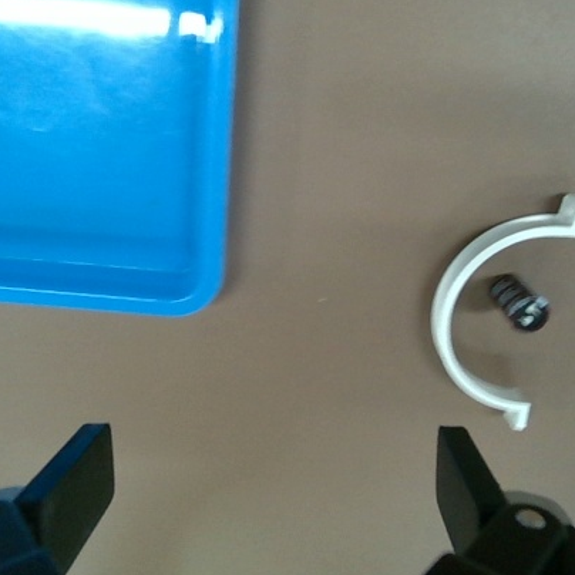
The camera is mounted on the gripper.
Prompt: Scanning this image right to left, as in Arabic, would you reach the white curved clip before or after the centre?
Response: before

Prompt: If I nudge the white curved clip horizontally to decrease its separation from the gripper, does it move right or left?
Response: left

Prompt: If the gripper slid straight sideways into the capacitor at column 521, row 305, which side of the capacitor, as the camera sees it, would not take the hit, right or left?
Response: right

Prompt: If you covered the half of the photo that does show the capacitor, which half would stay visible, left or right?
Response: left

